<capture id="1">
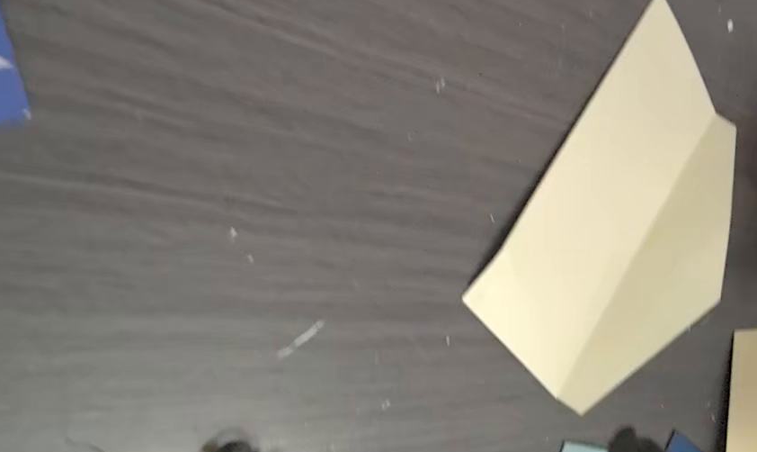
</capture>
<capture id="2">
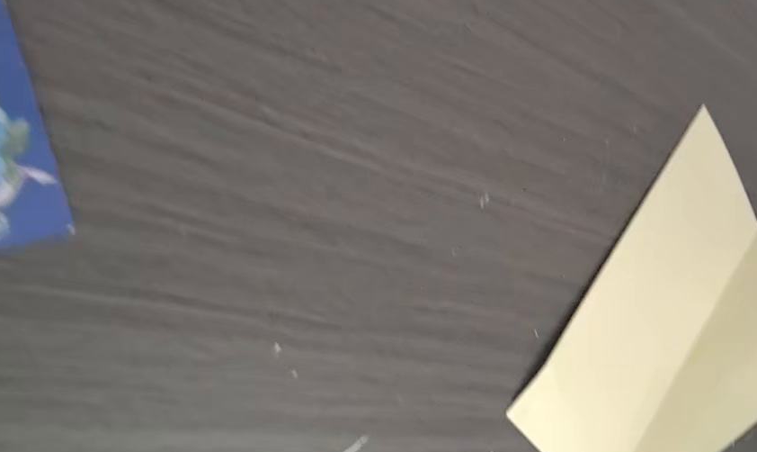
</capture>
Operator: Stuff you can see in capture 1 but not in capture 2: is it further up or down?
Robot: Down
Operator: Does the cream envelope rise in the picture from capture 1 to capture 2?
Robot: No
